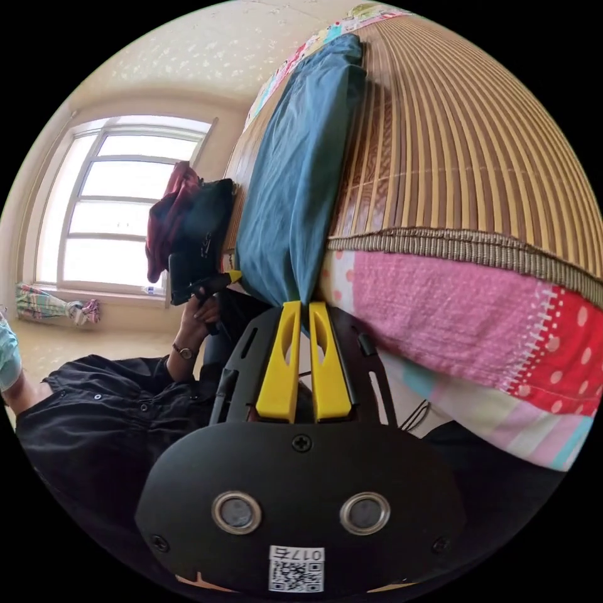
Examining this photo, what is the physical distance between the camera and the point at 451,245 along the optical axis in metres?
0.063

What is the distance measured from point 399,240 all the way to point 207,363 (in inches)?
19.04

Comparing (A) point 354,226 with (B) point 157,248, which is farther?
(B) point 157,248

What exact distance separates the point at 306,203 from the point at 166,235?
0.473 meters

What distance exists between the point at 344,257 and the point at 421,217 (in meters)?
0.060

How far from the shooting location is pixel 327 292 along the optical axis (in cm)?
14.6

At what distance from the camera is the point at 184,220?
38.9 cm

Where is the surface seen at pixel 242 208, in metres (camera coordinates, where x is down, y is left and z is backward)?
(-0.237, 0.140, -0.368)

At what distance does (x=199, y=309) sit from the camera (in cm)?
32.0

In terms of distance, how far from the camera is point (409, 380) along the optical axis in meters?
0.118

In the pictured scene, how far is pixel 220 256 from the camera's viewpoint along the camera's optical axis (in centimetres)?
52.5

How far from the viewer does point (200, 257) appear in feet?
1.613

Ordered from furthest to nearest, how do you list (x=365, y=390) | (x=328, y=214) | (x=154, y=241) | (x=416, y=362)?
1. (x=154, y=241)
2. (x=328, y=214)
3. (x=416, y=362)
4. (x=365, y=390)

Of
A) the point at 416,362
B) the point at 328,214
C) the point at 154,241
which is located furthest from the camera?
the point at 154,241

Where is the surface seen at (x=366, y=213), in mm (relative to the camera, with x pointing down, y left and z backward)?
(-64, -44, -104)

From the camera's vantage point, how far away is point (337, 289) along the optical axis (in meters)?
0.135

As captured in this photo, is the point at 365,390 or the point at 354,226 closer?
the point at 365,390

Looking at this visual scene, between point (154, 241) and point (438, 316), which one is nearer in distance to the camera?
point (438, 316)

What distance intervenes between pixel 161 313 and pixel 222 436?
180.0 cm

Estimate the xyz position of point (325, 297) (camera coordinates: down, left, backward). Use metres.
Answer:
(-0.009, -0.020, -0.149)

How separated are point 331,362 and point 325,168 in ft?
0.486

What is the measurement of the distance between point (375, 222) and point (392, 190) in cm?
2.4

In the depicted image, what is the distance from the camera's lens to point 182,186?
34.7 cm
